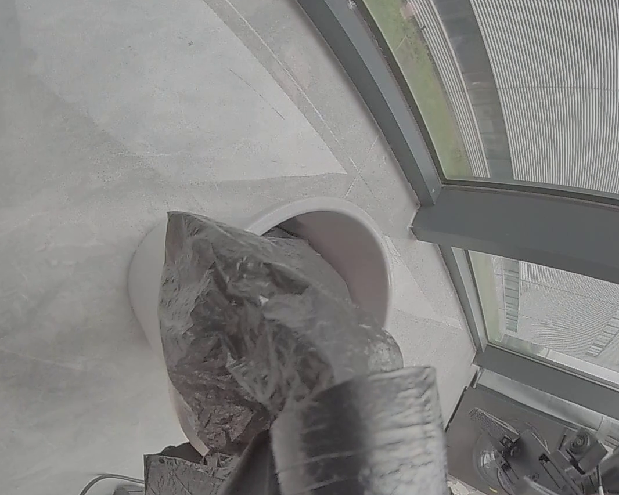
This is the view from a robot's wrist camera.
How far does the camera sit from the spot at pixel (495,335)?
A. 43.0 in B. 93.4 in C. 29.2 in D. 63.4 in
D
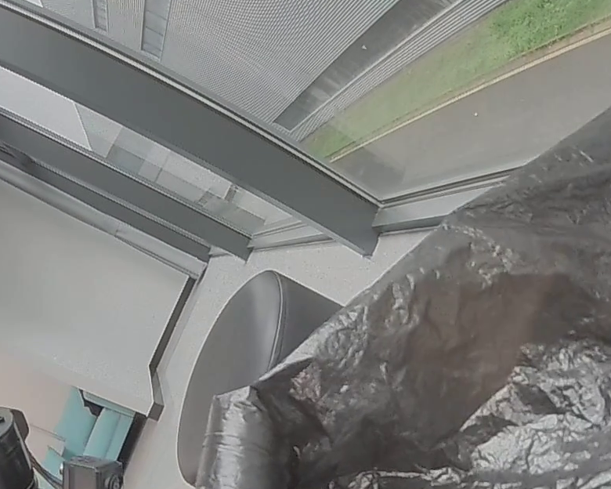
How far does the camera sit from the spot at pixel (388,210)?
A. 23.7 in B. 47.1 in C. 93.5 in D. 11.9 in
B
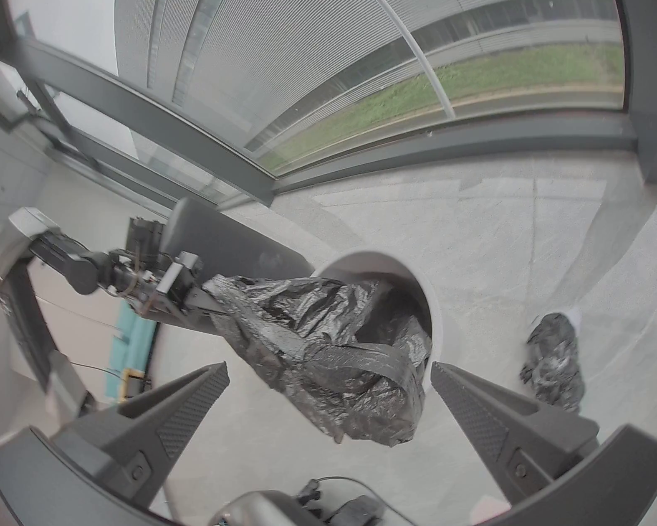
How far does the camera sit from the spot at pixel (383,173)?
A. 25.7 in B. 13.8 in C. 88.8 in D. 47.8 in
A
